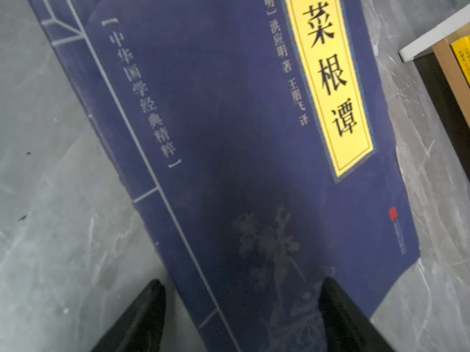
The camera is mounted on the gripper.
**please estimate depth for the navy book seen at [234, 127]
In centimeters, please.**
10

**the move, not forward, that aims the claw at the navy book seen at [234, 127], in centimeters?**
0 left and 5 up

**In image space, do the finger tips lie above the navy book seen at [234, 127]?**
no

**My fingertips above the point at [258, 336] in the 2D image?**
yes

